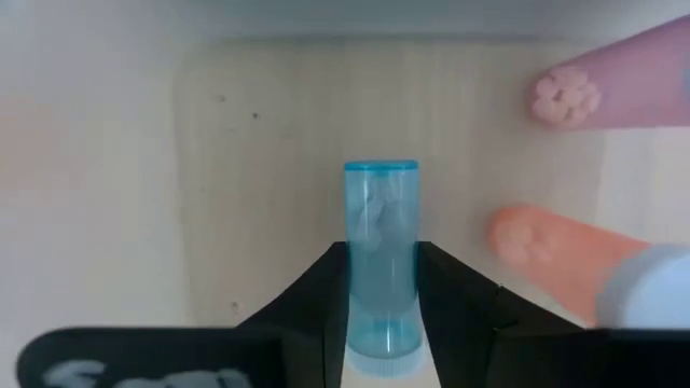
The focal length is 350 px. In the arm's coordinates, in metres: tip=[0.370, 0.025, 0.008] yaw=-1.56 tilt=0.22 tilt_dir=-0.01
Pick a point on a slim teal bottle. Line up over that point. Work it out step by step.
Slim teal bottle: at (384, 351)
Where the gripper would land: (380, 254)
Error right in the picture ≈ 0.000 m
Error up in the picture ≈ -0.024 m
Picture right, in the arm's axes = (cos(yaw), sin(yaw)) = (cos(-1.56), sin(-1.56)) = (0.011, -1.000)
Picture up, in the arm's axes = (-sin(yaw), cos(yaw)) = (1.000, 0.011)
Move = error right · picture right + error up · picture up = 0.000 · (0.011, -1.000) + (-0.024) · (1.000, 0.011) = (-0.024, 0.000) m
Target = tip + move = (0.370, 0.025) + (-0.024, 0.000) = (0.346, 0.025) m
Length of the move = √((-0.024)² + 0.000²) = 0.024 m
Lined up before moving (within 0.02 m)? 0.024 ≥ 0.02, so no
